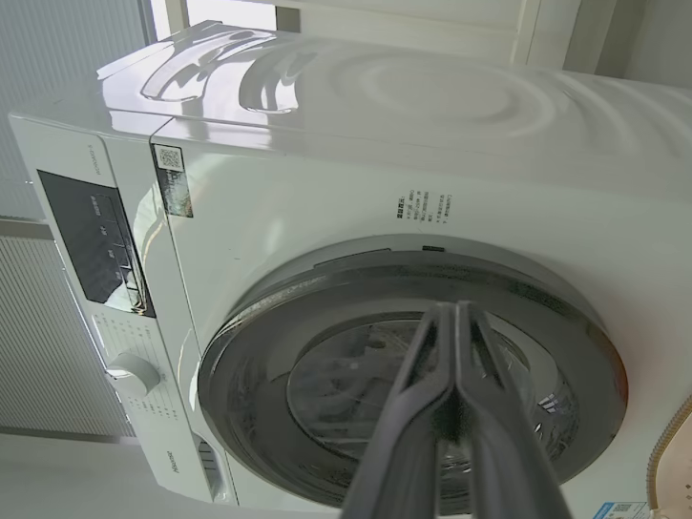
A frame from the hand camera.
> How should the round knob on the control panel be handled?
Grip it lightly around its edge and turn it without pulling.
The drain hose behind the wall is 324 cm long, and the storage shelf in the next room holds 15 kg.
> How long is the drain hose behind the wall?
324 cm
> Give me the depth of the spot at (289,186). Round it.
0.40m, roughly.
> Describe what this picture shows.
A white front-loading washing machine with a dark round door is seen sideways, with a grey gripper in front of it.
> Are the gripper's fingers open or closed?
Closed, with the tips together.
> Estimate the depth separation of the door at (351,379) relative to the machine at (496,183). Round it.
The door at (351,379) is farther by 0.20m.
